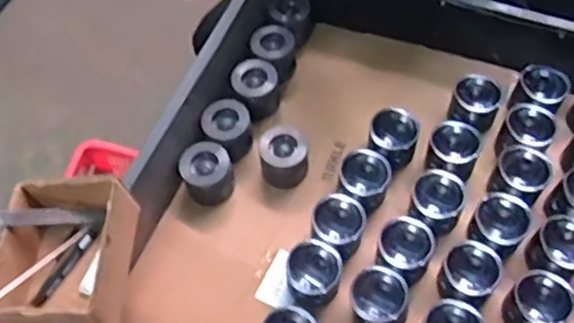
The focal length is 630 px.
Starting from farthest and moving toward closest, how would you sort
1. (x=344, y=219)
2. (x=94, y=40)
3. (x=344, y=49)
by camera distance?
(x=94, y=40)
(x=344, y=49)
(x=344, y=219)

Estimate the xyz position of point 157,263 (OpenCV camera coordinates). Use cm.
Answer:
(-22.0, 17.3, 106.8)

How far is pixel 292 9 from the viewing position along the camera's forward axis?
1.242m

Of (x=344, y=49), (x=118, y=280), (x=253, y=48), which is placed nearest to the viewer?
(x=118, y=280)

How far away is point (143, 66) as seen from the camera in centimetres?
173.7

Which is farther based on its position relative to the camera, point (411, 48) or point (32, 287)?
point (411, 48)

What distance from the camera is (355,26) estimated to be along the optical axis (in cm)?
126.0

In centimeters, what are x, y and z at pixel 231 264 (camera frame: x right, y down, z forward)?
(-9.5, 17.4, 106.5)

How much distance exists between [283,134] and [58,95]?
938mm

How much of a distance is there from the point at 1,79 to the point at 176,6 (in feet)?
1.918

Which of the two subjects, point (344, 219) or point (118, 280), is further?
point (344, 219)

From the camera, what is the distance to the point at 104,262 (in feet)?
2.593

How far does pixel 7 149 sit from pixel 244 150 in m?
0.936

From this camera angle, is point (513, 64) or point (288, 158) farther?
point (513, 64)

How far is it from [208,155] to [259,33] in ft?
0.831

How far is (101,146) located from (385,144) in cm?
83.7

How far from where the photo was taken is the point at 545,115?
1.052 metres

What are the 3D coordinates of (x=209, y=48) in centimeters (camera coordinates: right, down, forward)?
(-13.2, -19.2, 106.5)

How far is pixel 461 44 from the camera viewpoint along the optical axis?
118.9cm

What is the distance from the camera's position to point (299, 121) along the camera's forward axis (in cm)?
117.8

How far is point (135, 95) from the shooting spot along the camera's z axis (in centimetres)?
170.8

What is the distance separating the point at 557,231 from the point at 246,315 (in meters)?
0.524

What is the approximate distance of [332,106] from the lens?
1.179 meters
